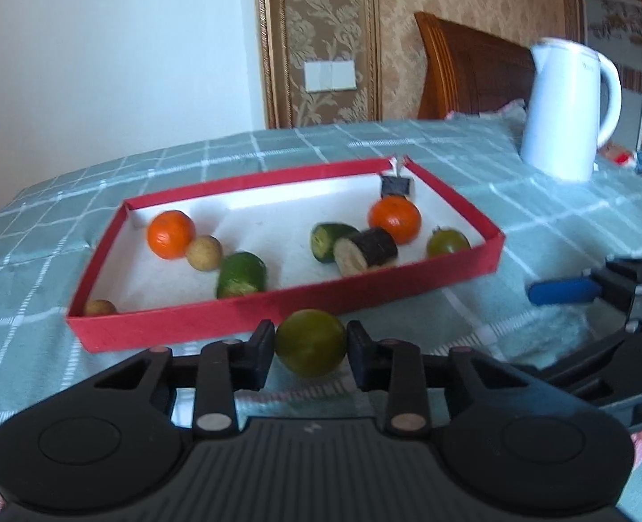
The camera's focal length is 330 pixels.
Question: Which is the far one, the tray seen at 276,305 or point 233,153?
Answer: Point 233,153 is further away.

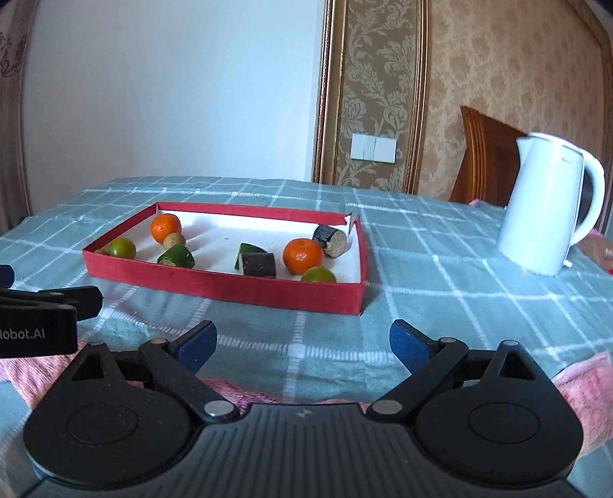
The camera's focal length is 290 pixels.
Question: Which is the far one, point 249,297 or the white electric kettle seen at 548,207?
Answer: The white electric kettle seen at 548,207 is further away.

